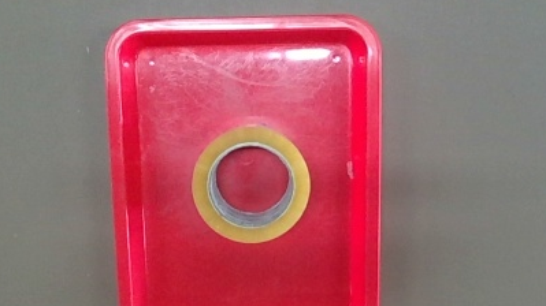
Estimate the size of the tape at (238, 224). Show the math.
Real size ≈ 11.1 cm
Edges: (192, 184), (309, 184)
Size in the image = 309 - 192 = 117 px
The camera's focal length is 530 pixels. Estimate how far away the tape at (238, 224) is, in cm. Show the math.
Depth = focal length × real size / size in the image = 530 × 11.1 / 117 = 50.3 cm
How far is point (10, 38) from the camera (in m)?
0.536
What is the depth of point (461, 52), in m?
0.533
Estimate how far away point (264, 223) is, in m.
0.508
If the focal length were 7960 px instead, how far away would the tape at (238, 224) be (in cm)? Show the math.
Depth = focal length × real size / size in the image = 7960 × 11.1 / 117 = 755.2 cm
